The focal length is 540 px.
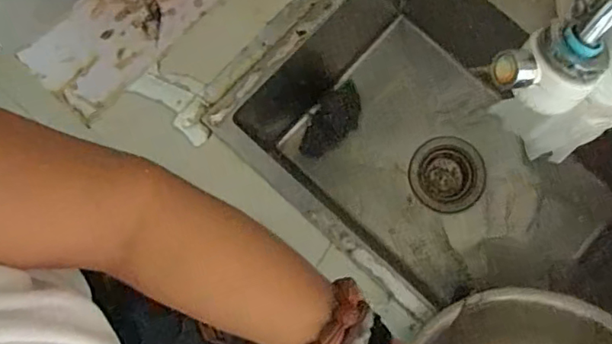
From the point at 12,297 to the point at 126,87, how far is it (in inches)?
16.86

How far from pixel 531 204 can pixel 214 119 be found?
0.467 meters

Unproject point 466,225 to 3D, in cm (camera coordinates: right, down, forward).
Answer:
(23.7, 7.9, 77.2)

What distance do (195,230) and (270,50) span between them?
332 millimetres

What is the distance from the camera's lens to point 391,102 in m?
0.799

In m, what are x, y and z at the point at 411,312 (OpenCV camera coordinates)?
(0.112, 0.147, 0.567)

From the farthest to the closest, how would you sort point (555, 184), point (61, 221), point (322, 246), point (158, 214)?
point (555, 184) > point (322, 246) > point (158, 214) > point (61, 221)

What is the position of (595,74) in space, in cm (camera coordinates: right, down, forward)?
(19.0, -6.4, 32.8)

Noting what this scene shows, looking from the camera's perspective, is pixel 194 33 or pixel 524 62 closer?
pixel 524 62

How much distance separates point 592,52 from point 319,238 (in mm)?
348

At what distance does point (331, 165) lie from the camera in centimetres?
80.3

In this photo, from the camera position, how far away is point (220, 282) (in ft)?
1.147

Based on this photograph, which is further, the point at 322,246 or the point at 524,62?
the point at 322,246

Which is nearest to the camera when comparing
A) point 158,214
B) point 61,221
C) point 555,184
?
point 61,221

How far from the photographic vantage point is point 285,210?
60.1 centimetres

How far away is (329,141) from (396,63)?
0.155 m

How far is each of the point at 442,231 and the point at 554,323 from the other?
264 millimetres

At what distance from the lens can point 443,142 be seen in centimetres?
78.4

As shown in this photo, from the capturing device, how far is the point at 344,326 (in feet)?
1.175

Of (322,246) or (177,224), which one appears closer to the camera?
(177,224)

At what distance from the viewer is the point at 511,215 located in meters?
0.766

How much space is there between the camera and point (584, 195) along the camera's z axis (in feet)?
2.438

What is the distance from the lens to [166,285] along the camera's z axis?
35.2 cm
